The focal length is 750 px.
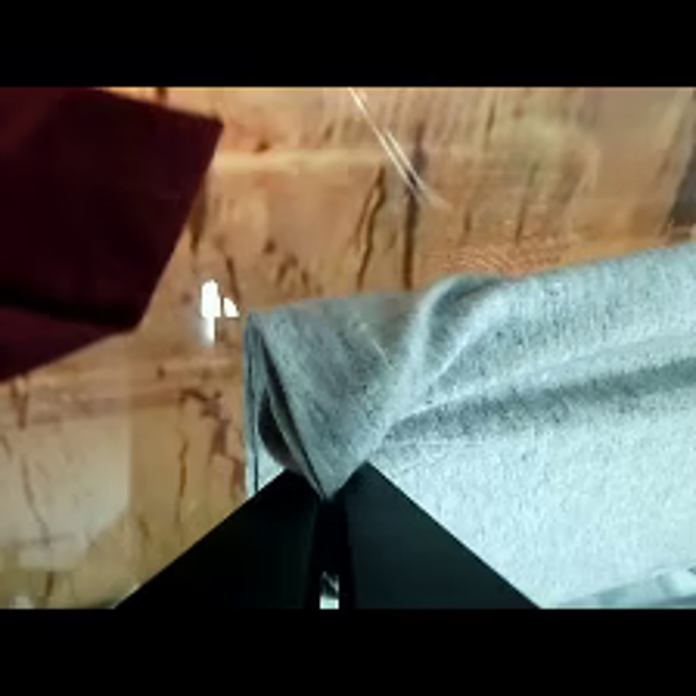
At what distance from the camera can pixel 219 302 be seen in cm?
21.2

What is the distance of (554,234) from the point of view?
207 millimetres

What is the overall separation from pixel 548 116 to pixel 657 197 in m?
0.047

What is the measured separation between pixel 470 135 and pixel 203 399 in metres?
0.112

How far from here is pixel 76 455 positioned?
23.7 centimetres

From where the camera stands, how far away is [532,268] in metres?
0.215

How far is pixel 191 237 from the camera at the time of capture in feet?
0.650

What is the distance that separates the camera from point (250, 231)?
0.198 meters

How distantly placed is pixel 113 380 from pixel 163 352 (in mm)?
18

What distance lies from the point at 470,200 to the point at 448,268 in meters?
0.023

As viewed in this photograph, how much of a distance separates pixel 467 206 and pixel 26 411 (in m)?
0.141

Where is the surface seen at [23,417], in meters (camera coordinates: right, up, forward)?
(-0.090, -0.017, 0.224)

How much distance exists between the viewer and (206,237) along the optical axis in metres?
0.198

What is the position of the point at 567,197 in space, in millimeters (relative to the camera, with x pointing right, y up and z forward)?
(65, 44, 199)

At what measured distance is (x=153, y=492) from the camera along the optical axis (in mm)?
257

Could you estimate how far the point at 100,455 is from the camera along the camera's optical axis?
240 millimetres

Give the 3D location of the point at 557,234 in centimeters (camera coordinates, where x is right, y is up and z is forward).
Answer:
(6.5, 3.5, 20.8)

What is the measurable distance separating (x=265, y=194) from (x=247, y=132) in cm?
1.8
